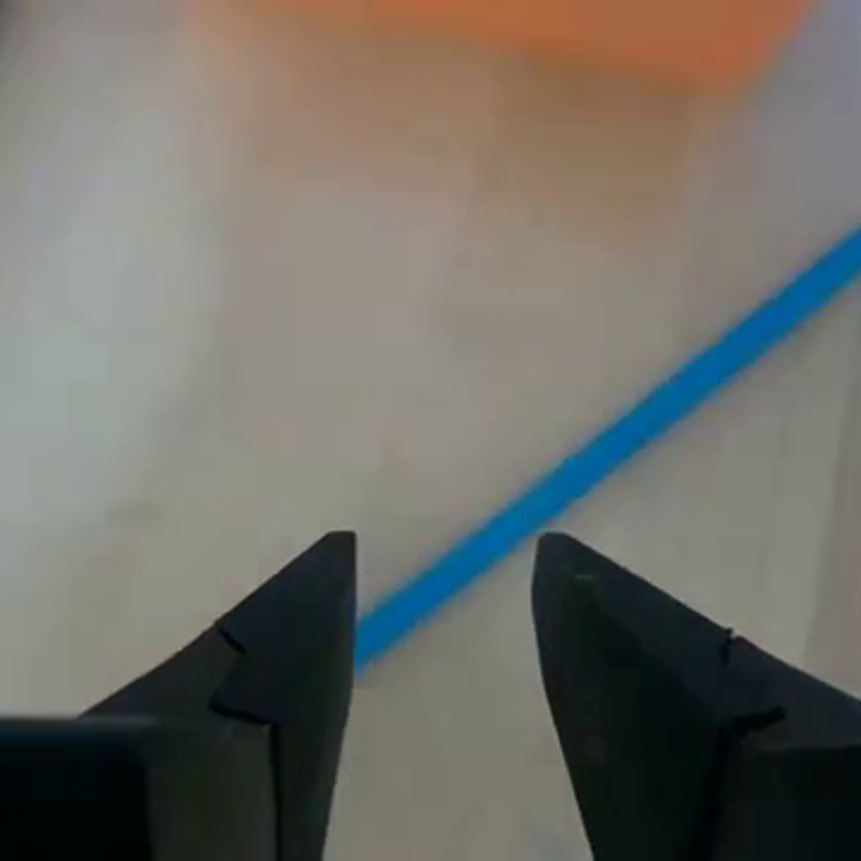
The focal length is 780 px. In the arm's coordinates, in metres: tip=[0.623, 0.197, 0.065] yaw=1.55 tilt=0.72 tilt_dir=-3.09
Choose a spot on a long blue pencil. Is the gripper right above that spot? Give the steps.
Long blue pencil: pixel (780, 314)
Where the gripper would land: (448, 623)
Gap right in the picture: about 0.076 m
Gap up in the picture: about 0.066 m
Picture right, in the arm's axes = (cos(yaw), sin(yaw)) = (cos(1.55), sin(1.55)) = (0.021, 1.000)
Picture up, in the arm's axes = (-sin(yaw), cos(yaw)) = (-1.000, 0.021)
Move = gap right * picture right + gap up * picture up = 0.076 * (0.021, 1.000) + 0.066 * (-1.000, 0.021) = (-0.064, 0.077) m
Goal = tip + move = (0.623, 0.197) + (-0.064, 0.077) = (0.559, 0.274) m
Length of the move = sqrt((-0.064)^2 + 0.077^2) = 0.100 m
Lined up (within 0.02 m)? 0.100 >= 0.02, so no
